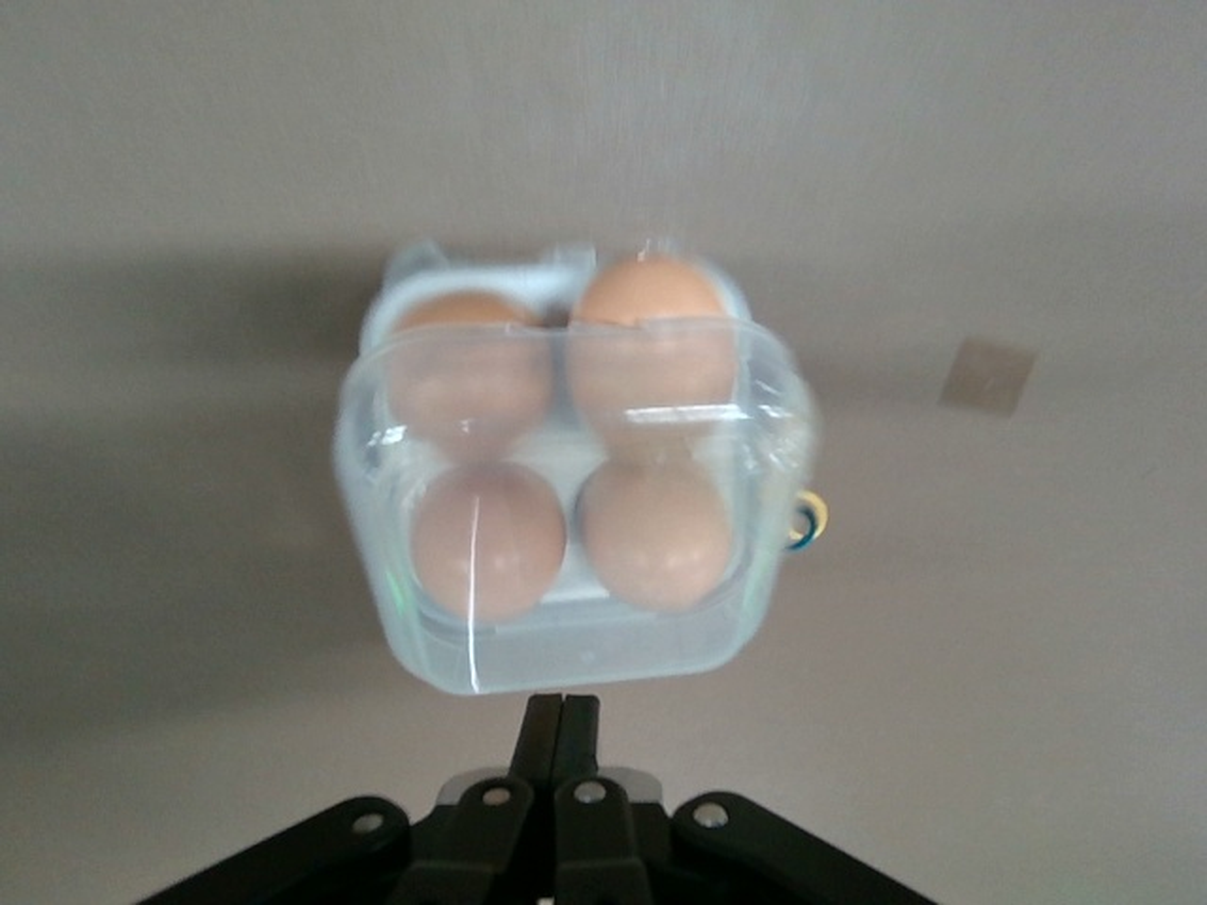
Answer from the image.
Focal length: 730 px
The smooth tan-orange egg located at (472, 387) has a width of 39 mm.
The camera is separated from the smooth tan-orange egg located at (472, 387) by 170 mm.
